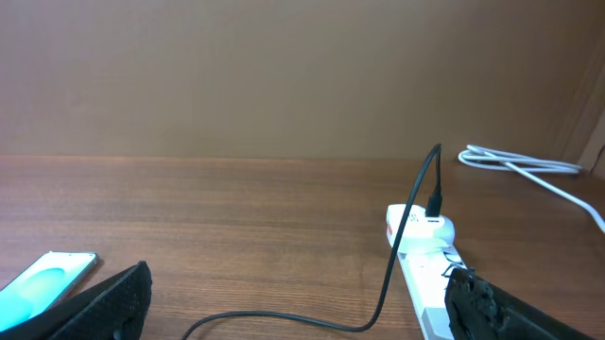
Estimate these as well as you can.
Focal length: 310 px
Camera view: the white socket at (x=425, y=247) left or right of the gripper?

right

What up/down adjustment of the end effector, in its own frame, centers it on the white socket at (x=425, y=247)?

down 14.6 centimeters

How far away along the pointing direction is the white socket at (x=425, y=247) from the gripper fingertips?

approx. 19.7 centimeters

